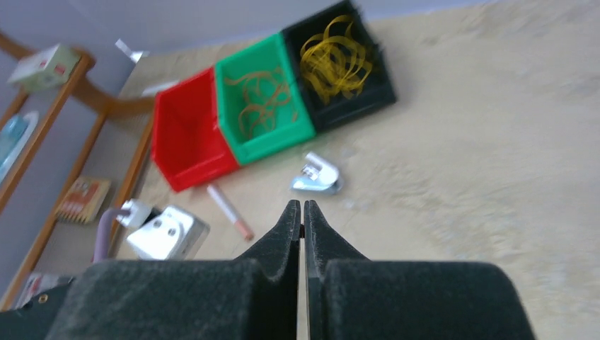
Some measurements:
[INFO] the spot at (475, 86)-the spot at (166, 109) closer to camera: The spot at (475, 86)
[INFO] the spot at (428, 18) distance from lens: 19 inches
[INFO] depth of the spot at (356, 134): 17 inches
